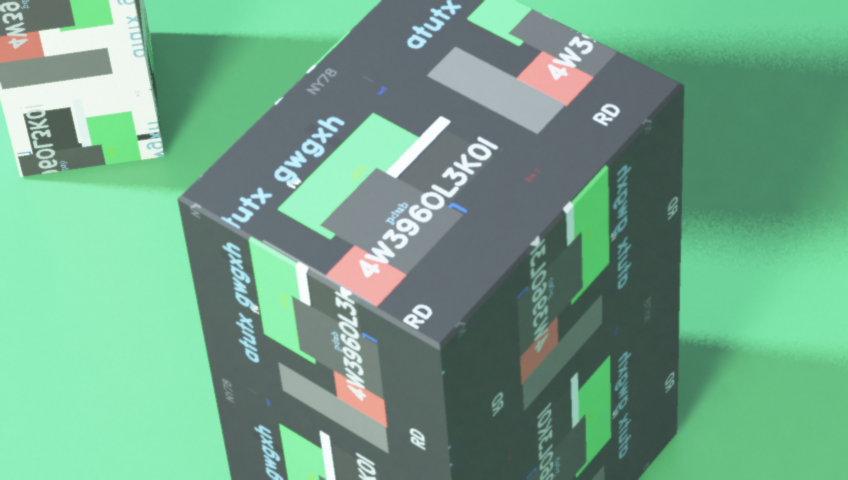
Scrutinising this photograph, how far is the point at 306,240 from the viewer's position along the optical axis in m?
0.557

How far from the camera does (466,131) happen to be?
22.55 inches

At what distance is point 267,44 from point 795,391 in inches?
6.97

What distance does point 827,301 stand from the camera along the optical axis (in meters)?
0.696

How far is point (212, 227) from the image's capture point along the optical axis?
1.855 ft

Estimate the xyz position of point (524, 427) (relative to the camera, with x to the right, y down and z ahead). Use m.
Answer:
(0.021, 0.039, 0.592)

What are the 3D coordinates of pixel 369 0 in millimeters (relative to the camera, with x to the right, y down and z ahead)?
(-15, -65, 769)

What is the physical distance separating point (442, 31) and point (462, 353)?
0.077 metres

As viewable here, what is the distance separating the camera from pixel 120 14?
27.37 inches

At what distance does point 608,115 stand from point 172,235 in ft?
0.591

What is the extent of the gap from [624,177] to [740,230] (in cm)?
14.2

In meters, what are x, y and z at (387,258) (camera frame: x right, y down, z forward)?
(-0.007, 0.004, 0.553)

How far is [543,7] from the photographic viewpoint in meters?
0.764

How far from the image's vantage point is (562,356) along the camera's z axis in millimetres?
592

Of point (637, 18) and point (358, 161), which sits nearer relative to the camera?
point (358, 161)

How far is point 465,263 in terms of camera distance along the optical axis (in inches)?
21.71

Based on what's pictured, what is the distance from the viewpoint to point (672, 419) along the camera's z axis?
66.6 cm

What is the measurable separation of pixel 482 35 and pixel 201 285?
77 millimetres

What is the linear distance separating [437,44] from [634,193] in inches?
2.00

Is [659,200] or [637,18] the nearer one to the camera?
[659,200]

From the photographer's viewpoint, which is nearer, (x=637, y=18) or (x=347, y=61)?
(x=347, y=61)
